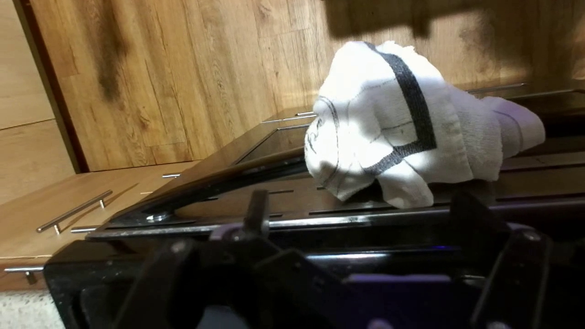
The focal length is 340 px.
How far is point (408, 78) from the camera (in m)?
0.253
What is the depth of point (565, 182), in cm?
27.2
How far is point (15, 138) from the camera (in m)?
1.042
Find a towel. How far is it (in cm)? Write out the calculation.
Pixel: (403, 131)
Edges: (319, 92), (479, 178)
Size in pixels = sqrt((479 - 319)**2 + (178 - 92)**2) = 182 px
Physical size ~ 14.9 cm
Depth = focal length * physical size / size in pixels = 340 * 14.9 / 182 = 27.8 cm
